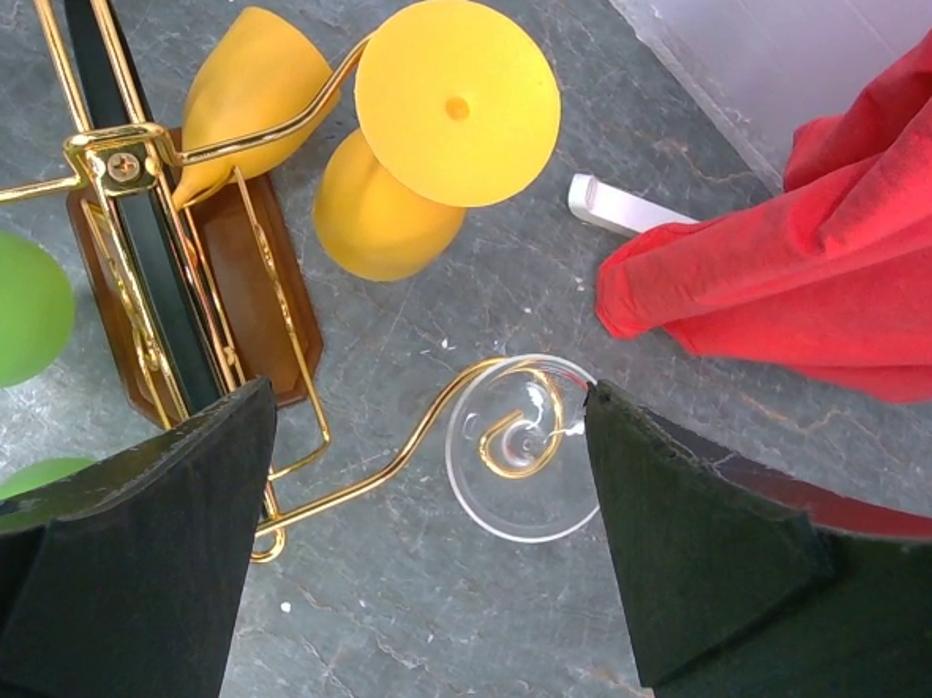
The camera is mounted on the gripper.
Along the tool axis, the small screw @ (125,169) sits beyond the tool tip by 6 cm.
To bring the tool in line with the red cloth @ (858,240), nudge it right.
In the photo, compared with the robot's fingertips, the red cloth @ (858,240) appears higher.
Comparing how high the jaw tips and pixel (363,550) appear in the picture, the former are higher.
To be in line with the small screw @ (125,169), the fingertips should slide 8 cm to the left.
